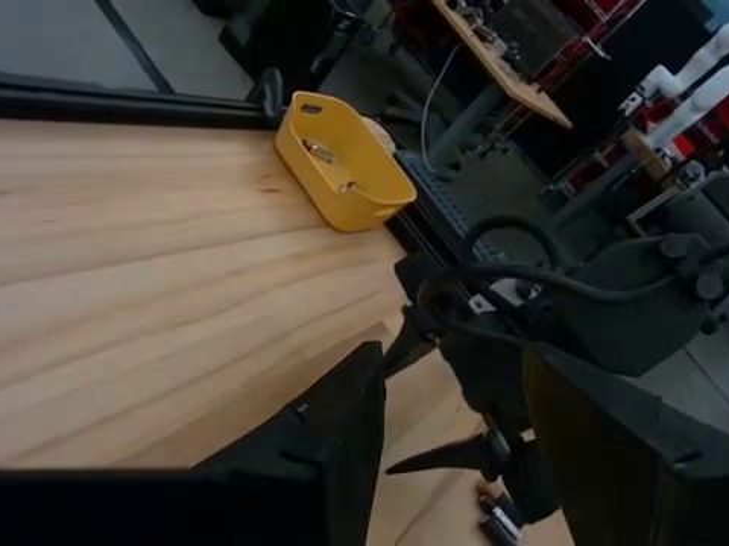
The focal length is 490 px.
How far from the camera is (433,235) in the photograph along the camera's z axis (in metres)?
0.596

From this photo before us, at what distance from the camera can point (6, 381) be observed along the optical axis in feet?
0.851

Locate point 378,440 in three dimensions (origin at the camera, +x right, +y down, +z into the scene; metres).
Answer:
(0.003, 0.032, 0.094)

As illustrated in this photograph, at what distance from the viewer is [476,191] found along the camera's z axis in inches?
121.69

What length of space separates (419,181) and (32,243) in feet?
1.451

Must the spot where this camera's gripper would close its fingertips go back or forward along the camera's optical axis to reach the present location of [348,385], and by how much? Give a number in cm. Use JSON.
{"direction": "back", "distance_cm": 2.6}

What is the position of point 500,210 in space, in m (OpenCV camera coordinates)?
(0.891, -0.410, 3.143)

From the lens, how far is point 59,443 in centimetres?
25.5

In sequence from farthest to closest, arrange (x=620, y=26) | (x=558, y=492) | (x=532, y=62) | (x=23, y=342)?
(x=620, y=26) > (x=532, y=62) > (x=23, y=342) > (x=558, y=492)

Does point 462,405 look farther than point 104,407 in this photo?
Yes

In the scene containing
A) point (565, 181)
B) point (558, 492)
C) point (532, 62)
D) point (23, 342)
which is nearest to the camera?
point (558, 492)

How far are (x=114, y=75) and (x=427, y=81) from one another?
208.3cm

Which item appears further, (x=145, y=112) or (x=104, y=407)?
(x=145, y=112)

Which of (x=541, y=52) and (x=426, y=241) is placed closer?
(x=426, y=241)

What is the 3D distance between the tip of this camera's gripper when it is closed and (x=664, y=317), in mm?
163

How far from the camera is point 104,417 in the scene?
27.3 centimetres

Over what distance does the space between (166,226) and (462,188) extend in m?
2.774

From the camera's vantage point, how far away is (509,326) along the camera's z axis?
0.274m

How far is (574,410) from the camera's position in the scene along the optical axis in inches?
3.08

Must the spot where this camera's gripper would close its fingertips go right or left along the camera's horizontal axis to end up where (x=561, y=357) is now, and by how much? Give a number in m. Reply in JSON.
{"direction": "right", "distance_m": 0.017}

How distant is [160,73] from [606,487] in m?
2.220

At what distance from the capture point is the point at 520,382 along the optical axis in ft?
0.821

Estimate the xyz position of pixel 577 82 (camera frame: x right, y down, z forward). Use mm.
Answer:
(1433, -1279, 3173)

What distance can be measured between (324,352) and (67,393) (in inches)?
6.92

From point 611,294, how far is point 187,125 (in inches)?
15.79

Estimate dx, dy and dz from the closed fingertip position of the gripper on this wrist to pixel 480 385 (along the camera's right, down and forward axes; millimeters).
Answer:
(43, 42, 155)

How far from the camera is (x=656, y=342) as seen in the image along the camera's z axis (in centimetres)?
21.7
